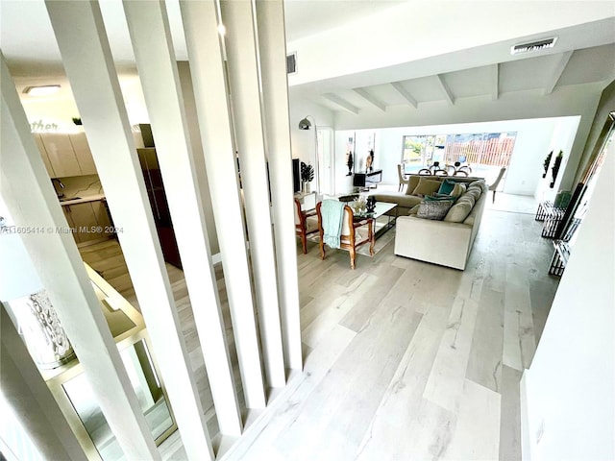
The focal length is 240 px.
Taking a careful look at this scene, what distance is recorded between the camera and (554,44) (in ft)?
5.63

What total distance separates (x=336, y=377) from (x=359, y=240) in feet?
6.17

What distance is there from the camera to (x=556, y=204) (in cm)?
424

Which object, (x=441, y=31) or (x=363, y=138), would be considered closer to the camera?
(x=441, y=31)

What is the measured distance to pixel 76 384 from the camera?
1.14 metres

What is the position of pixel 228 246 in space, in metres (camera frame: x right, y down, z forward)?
(-0.36, 0.07, 1.09)

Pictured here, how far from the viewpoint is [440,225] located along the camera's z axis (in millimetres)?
2932

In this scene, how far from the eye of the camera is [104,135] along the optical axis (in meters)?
0.68

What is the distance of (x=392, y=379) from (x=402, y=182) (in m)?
7.18

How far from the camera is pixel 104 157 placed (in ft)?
2.31

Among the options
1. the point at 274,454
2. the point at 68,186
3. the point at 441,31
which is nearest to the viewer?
the point at 274,454

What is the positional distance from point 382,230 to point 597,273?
3.54m

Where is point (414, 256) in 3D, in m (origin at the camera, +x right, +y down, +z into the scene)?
(1.45, 0.36, 3.25)

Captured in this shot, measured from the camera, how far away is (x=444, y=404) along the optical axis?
4.88ft

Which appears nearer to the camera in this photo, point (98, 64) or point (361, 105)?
point (98, 64)

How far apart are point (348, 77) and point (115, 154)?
92.3 inches

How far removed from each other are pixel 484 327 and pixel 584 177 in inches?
128

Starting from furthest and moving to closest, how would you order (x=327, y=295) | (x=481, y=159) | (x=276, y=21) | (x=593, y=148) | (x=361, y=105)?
(x=481, y=159), (x=361, y=105), (x=593, y=148), (x=327, y=295), (x=276, y=21)

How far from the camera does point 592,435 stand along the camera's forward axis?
2.42 ft

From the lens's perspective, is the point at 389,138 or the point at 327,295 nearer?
the point at 327,295

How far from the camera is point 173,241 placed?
9.96ft

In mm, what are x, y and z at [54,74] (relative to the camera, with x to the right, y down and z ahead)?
(-2682, -1654, 2547)

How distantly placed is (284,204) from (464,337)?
1889mm
